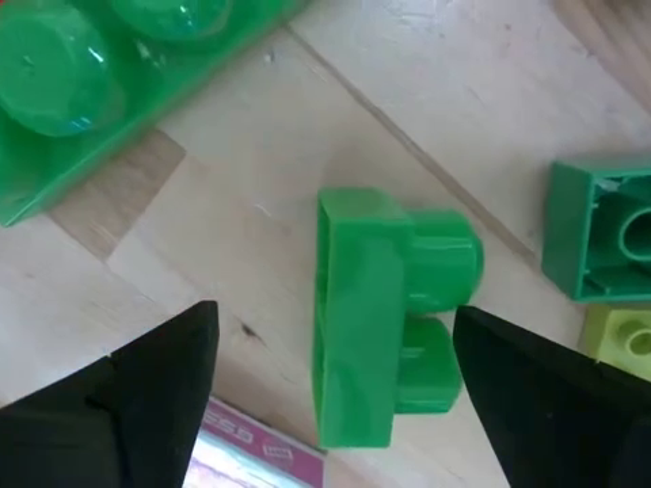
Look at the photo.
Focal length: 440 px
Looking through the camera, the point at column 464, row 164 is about 0.123 metres away.
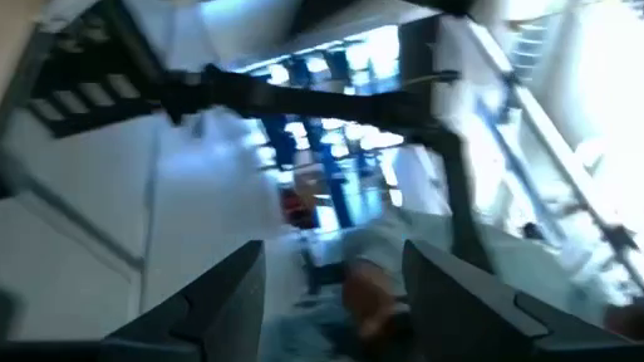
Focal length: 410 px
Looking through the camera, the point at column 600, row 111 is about 3.009 metres away.
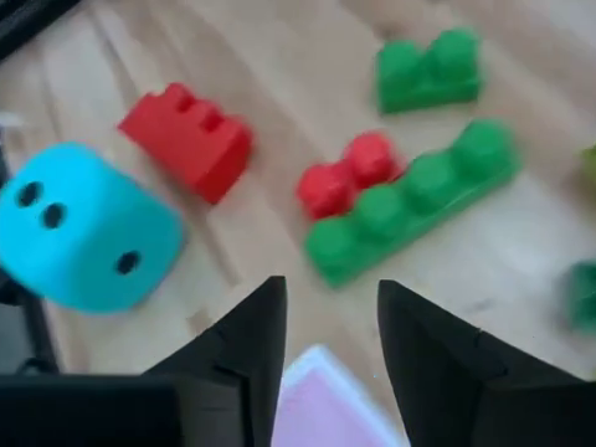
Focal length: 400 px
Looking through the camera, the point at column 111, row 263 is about 0.230 metres away.
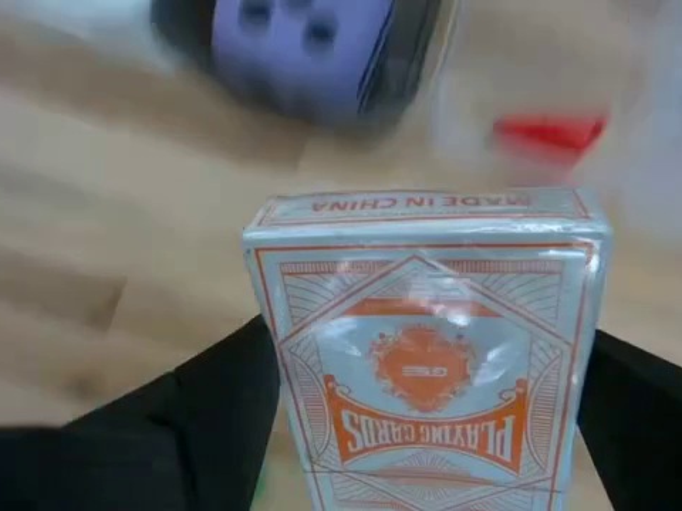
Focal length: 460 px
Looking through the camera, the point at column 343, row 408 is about 0.105 metres away.
